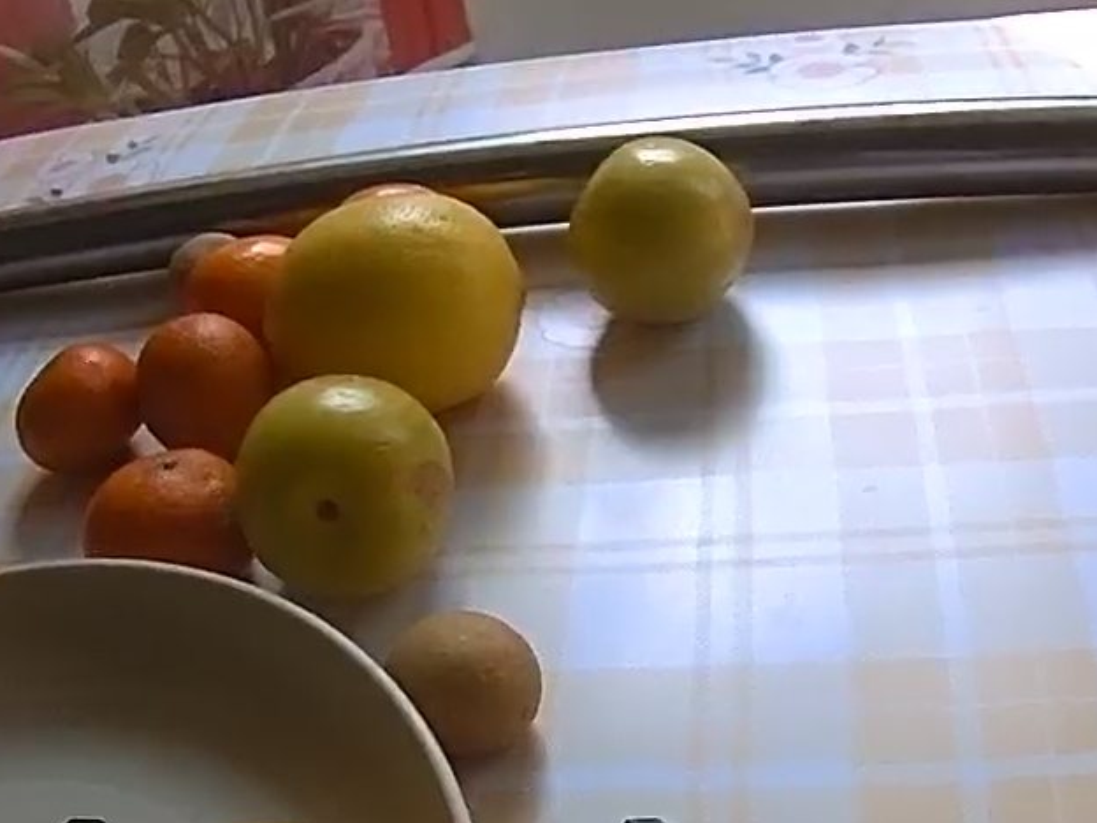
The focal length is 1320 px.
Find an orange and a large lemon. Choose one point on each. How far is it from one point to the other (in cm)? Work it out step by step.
Orange: at (169, 505), depth ≈ 27.8 cm
Large lemon: at (405, 282), depth ≈ 29.3 cm
Difference in the image plane ≈ 7.2 cm
Depth difference = 29.3 - 27.8 = 1.5 cm
Straight-line distance = sqrt(difference in the image plane^2 + depth difference^2) = sqrt(7.2^2 + 1.5^2) = 7.4 cm
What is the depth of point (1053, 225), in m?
0.318
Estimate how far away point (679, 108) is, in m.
0.419
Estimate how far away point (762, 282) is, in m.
0.333
